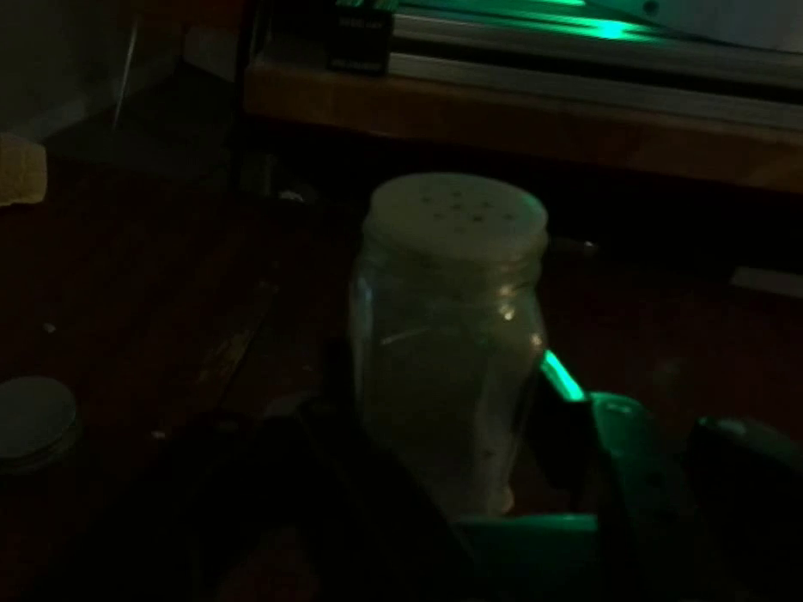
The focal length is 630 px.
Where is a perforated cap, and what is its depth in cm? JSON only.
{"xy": [467, 217], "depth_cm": 13.8}
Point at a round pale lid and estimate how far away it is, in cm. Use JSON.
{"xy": [21, 417], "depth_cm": 25.3}
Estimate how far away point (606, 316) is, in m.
0.340
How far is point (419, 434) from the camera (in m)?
0.150
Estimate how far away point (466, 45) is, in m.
0.376
